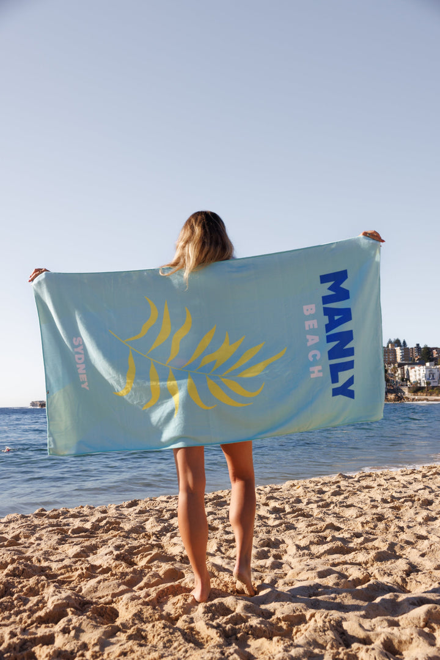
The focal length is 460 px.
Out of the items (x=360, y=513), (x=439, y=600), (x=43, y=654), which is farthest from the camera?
(x=360, y=513)

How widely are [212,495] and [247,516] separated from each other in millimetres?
3178

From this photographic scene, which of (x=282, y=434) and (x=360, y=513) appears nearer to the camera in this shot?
(x=282, y=434)

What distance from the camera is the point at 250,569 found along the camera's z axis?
2.33 metres

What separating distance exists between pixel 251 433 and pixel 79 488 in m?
5.10

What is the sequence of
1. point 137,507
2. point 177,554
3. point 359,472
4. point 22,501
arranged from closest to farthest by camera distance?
point 177,554 < point 137,507 < point 22,501 < point 359,472

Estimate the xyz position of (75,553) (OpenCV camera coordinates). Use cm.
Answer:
(-97, 150, 308)

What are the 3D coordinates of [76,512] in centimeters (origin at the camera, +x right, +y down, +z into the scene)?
(-150, 190, 477)

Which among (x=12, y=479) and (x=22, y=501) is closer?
(x=22, y=501)

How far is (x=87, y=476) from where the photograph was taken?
7641 mm

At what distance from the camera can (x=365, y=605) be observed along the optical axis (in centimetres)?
213

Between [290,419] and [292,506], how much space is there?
91.2 inches

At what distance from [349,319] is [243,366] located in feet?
2.31

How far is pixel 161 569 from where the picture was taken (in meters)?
2.63

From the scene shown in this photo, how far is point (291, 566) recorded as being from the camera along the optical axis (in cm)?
273

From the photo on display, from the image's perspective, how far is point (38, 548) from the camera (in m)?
3.29

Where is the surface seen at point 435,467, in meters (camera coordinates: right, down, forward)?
(3.33, 2.12, 7.09)

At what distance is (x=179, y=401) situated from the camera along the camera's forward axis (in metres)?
2.38

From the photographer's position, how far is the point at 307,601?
215 centimetres

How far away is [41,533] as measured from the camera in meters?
3.73

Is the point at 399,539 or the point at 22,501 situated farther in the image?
the point at 22,501

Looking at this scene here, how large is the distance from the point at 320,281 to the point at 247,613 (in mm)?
1735

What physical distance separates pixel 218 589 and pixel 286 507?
2.18 m
